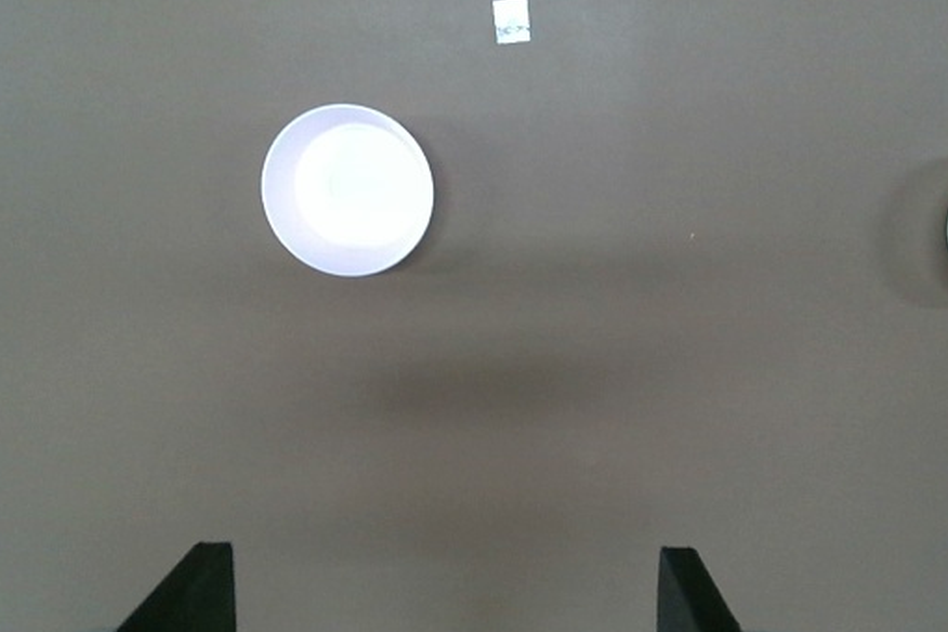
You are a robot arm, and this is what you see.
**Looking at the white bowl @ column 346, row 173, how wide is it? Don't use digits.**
Five inches.

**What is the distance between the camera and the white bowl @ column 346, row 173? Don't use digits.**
Twenty-one inches.

